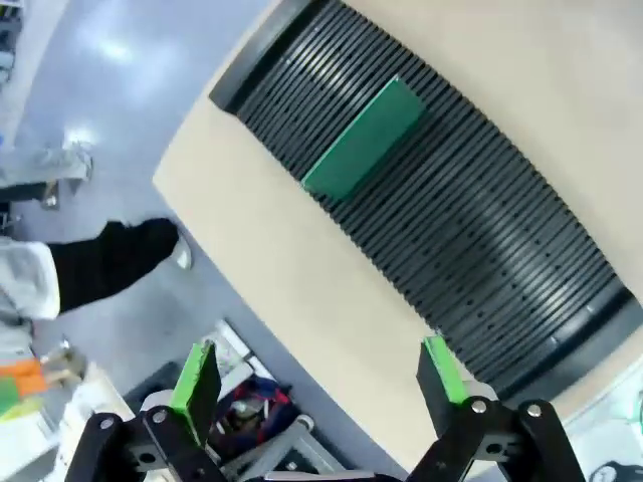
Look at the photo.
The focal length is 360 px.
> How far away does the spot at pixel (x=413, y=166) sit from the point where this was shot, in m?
0.332 meters
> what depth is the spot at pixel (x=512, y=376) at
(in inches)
12.4 inches
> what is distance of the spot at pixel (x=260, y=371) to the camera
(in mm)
1570 millimeters
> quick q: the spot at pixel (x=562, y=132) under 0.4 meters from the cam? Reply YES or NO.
YES
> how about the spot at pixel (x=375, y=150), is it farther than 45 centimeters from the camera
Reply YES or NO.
NO
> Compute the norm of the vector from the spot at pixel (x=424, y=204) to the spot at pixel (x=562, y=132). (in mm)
162 millimeters
